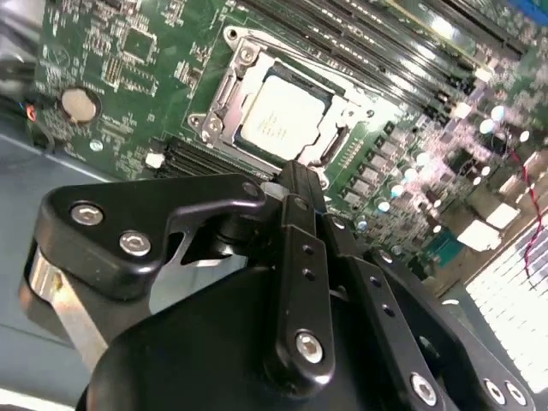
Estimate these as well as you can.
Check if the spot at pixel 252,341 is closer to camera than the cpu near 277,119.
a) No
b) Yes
b) Yes
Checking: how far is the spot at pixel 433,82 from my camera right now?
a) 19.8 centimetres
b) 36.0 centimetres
a) 19.8 centimetres
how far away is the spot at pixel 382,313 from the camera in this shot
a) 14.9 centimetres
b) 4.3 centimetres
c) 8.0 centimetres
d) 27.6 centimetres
c) 8.0 centimetres
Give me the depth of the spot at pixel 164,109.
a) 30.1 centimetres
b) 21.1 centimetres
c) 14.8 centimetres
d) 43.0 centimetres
b) 21.1 centimetres
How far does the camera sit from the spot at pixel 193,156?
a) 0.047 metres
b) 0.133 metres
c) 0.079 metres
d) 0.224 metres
d) 0.224 metres
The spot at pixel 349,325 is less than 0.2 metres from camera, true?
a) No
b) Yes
b) Yes
